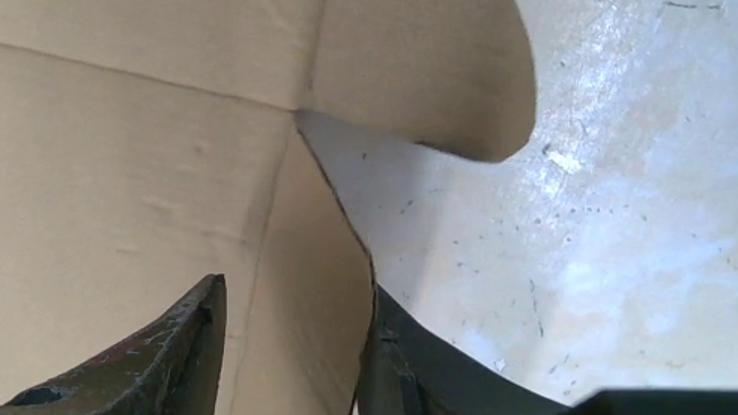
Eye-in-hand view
Query: 6 inches forward along the gripper axis — would that still leave it short of the paper box seen at 74,39?
Result: no
Query: The paper box seen at 74,39 sideways from the fingers: how far (inches)? Round it.
Result: 2 left
